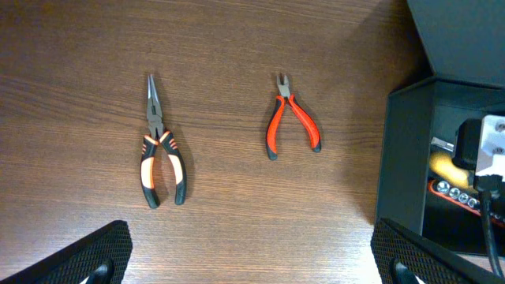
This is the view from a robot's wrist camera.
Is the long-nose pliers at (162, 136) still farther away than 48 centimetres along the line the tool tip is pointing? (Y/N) N
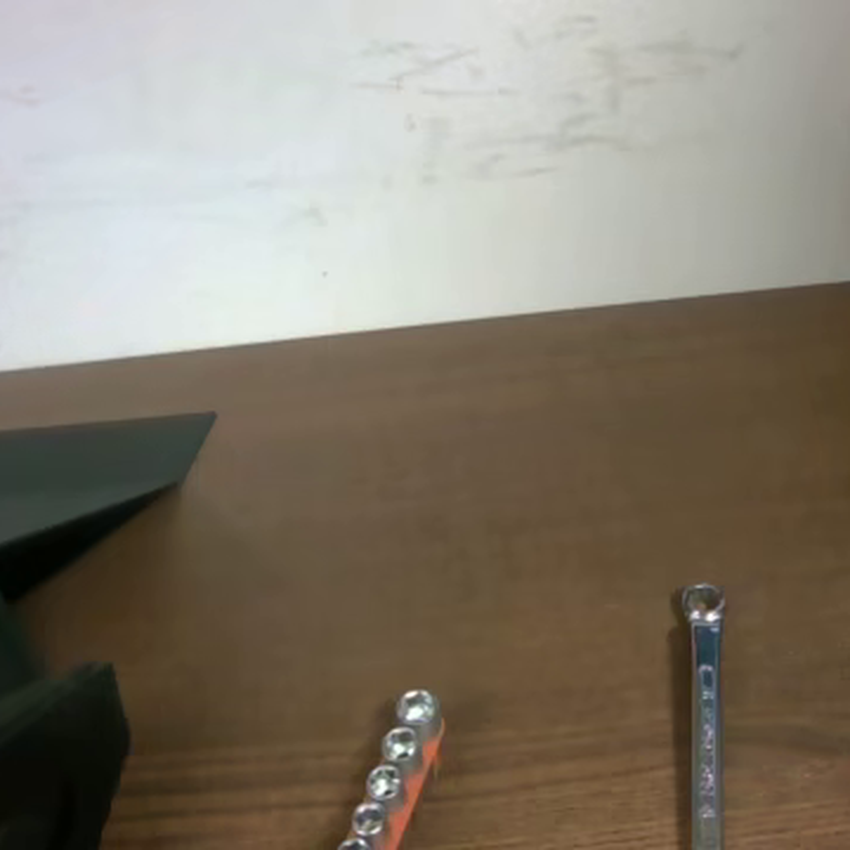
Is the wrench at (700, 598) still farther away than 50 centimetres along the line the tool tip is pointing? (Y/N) N
